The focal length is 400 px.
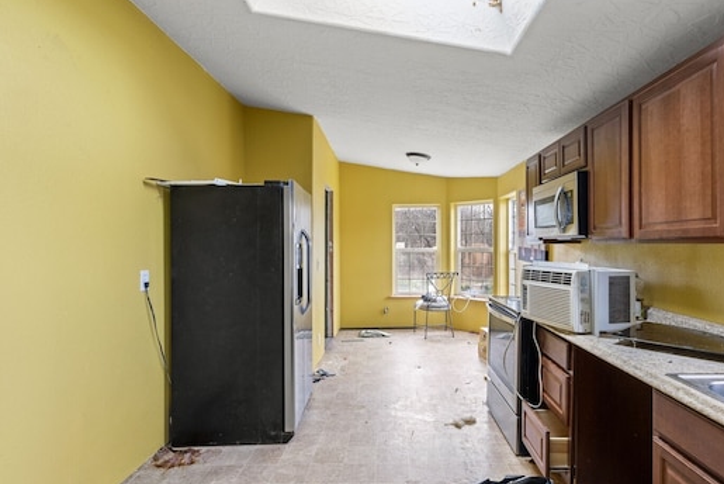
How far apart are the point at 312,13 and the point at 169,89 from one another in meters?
1.12

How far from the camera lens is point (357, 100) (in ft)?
11.0

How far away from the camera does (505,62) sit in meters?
2.22

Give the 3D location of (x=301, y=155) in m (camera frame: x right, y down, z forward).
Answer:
(-0.58, -0.86, 4.02)

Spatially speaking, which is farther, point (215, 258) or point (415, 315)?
point (415, 315)

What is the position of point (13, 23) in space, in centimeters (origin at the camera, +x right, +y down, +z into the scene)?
(-132, -83, 163)

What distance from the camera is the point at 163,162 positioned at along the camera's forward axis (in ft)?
8.70

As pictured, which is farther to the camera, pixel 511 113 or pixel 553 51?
pixel 511 113

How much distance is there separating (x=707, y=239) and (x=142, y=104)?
2888 millimetres

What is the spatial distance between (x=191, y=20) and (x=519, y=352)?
2.77 m

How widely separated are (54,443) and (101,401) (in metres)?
0.29

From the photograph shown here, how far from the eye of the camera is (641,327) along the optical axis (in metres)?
1.90

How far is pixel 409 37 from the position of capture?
221cm

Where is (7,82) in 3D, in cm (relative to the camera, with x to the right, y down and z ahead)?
(-132, -60, 162)

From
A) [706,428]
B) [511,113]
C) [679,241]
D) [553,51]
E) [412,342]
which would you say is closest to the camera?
[706,428]

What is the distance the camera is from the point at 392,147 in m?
4.71

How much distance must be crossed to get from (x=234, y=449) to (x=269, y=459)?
29cm

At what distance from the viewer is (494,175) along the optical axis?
18.3ft

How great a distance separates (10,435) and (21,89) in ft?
4.34

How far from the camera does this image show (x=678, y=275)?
6.34 feet

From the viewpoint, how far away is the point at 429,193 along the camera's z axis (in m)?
6.04

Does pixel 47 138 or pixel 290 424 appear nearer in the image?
pixel 47 138

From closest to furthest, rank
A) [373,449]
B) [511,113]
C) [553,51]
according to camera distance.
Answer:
[553,51] → [373,449] → [511,113]
